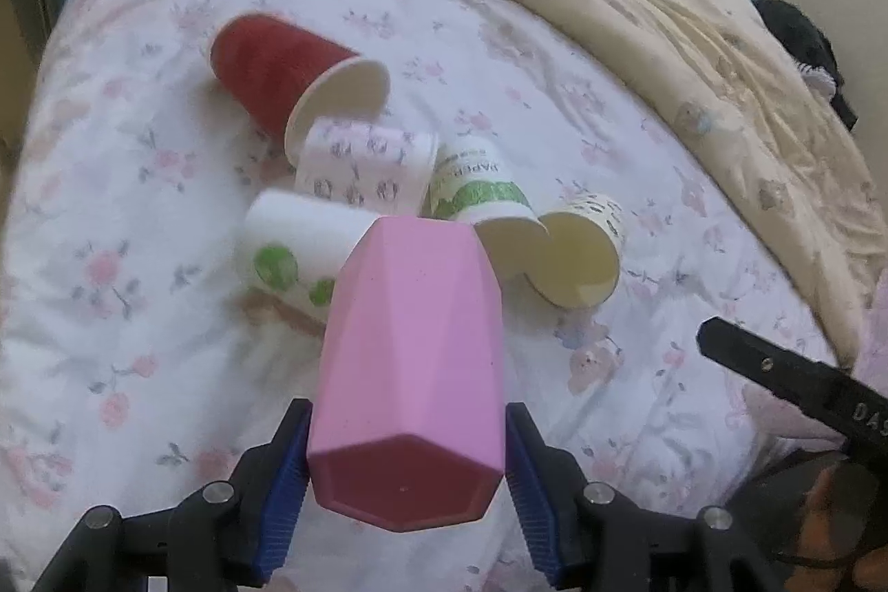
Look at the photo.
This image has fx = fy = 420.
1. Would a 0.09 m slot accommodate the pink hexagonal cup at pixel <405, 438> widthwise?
yes
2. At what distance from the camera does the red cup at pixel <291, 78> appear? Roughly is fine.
0.22 m
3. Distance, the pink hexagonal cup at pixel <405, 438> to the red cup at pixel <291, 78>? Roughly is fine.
0.21 m
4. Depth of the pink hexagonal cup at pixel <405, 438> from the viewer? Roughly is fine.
0.09 m
